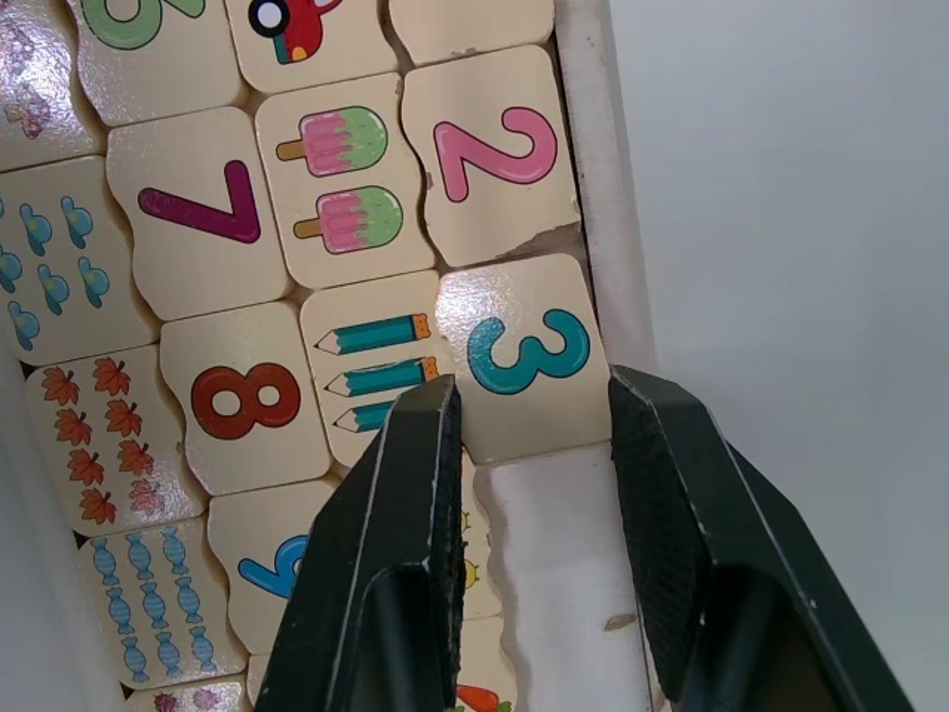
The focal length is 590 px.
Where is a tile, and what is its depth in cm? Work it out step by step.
Location: (482, 111)
Edge pixels: (469, 58), (512, 252)
Size in the image = sqrt((512 - 469)**2 + (252 - 58)**2) = 199 px
Real size ~ 3.5 cm
Distance from the camera = focal length * real size / size in the image = 590 * 3.5 / 199 = 10.4 cm
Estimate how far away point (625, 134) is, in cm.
10.7
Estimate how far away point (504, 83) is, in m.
0.103
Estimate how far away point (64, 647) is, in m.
0.128
